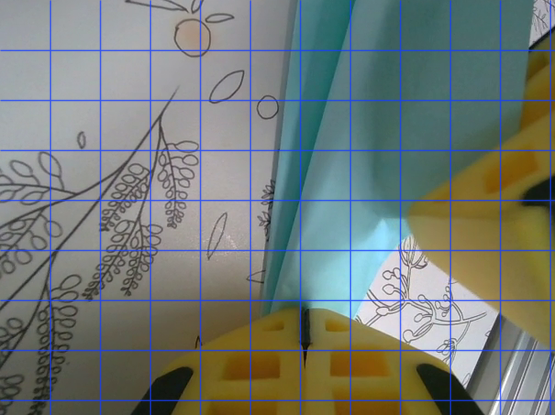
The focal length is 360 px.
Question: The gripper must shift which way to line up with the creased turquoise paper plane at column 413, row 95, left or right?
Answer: right

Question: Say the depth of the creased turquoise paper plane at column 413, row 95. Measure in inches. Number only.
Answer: 3.5

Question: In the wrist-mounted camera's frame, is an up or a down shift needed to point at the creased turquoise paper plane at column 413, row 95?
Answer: up

